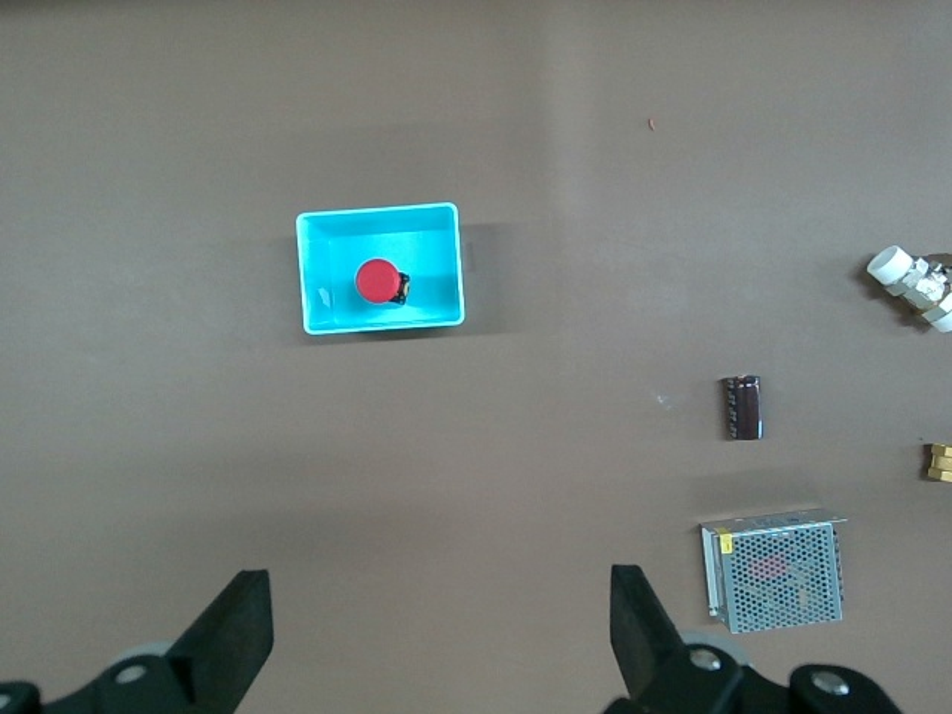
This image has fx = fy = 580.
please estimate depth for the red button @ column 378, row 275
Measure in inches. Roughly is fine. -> 20 in.
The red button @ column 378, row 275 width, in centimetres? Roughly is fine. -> 4 cm.
